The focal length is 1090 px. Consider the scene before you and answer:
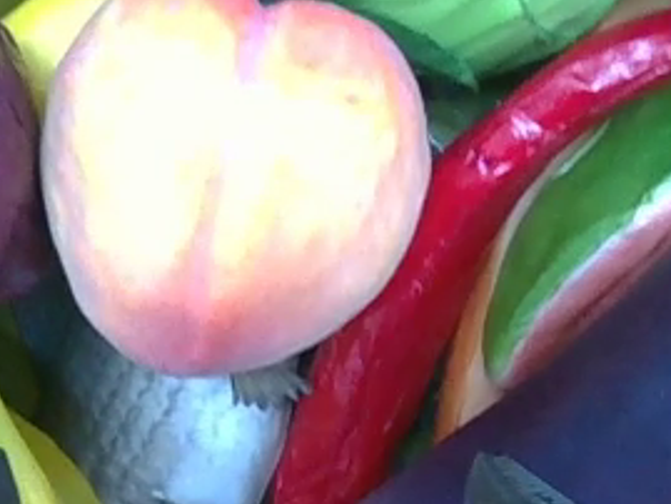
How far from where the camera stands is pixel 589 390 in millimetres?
188

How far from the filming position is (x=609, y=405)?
7.29 inches

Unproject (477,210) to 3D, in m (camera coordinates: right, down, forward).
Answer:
(0.028, -0.008, 0.223)

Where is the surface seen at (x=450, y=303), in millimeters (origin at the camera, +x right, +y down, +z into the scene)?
(24, 11, 231)

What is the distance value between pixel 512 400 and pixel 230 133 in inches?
2.83

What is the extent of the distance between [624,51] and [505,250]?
0.046 meters

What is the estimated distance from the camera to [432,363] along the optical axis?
237mm

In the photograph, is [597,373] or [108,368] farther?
[108,368]

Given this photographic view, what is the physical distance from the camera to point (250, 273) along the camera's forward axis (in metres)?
0.182

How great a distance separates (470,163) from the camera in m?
0.221

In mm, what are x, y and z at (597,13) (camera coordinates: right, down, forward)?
(52, -47, 227)

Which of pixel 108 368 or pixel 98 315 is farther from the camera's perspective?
pixel 108 368

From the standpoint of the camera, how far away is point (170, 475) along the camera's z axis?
0.229m

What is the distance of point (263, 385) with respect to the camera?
234 mm

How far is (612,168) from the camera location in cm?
21.8

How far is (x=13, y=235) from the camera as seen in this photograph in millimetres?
190

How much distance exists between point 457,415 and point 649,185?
0.201 ft

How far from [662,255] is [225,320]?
79 millimetres

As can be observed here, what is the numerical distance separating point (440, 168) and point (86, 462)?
99 mm

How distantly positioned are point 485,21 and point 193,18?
5.9cm

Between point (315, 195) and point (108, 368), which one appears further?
point (108, 368)
